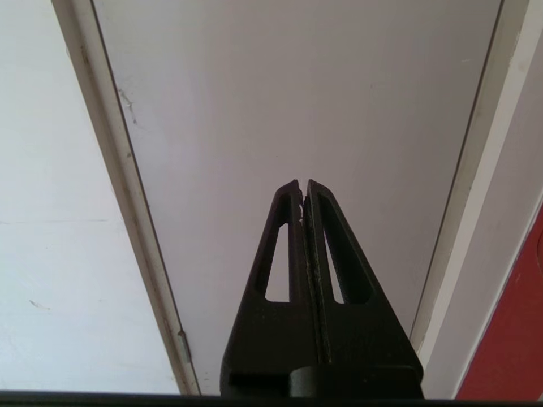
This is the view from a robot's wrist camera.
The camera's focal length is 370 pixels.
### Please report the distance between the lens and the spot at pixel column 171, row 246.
687 millimeters

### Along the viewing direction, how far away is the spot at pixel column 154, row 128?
558 millimeters

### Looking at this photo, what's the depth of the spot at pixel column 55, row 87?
498 millimeters

